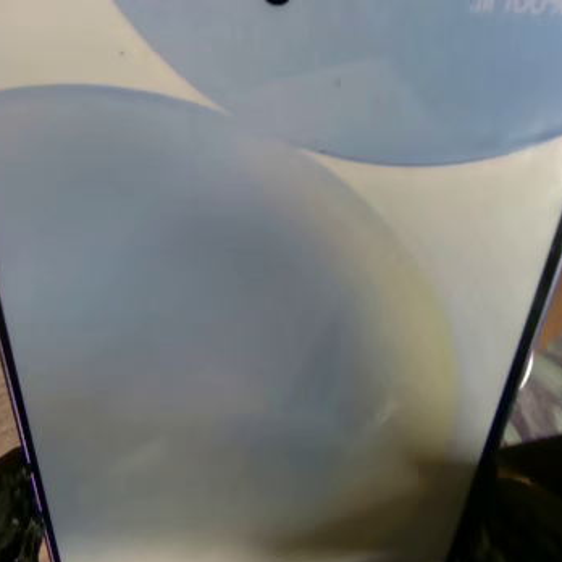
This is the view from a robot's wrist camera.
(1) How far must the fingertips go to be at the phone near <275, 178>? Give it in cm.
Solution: Around 5.8 centimetres, I'd say.
